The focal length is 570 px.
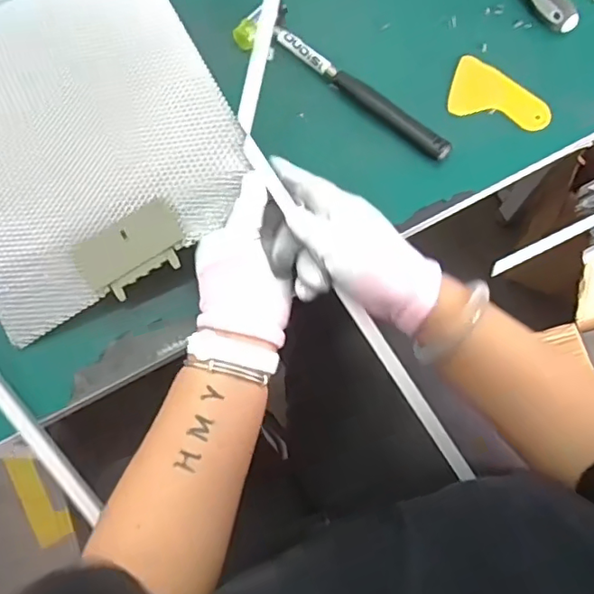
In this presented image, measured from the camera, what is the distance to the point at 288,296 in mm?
454

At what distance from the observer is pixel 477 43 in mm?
580

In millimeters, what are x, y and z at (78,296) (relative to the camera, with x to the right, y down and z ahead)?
(-179, -1, 479)

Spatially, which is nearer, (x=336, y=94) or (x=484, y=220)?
(x=336, y=94)

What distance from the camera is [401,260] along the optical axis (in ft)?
1.409

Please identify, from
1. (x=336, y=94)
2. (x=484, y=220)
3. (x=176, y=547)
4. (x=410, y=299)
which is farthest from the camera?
(x=484, y=220)

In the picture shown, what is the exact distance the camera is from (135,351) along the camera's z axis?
0.491 metres

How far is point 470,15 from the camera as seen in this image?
1.932 ft

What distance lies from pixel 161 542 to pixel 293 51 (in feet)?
1.455

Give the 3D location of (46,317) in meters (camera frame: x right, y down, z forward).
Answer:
(-0.204, 0.016, 0.476)

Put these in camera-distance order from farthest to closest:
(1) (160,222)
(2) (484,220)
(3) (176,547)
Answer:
(2) (484,220), (1) (160,222), (3) (176,547)

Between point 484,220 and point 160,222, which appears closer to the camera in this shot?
point 160,222

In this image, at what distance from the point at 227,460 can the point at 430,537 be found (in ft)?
0.487

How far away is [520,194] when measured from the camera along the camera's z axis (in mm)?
1197

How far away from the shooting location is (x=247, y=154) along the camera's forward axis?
458 mm

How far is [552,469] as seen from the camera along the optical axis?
430 millimetres

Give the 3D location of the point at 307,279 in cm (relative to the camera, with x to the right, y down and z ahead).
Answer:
(0.8, -1.4, 44.6)

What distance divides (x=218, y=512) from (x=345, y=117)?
1.225 ft

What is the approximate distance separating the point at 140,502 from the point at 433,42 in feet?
1.704

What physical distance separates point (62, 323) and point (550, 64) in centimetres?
53.7

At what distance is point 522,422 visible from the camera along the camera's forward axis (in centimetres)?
43.9

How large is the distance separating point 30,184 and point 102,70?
0.387 ft

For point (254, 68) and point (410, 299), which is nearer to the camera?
point (410, 299)
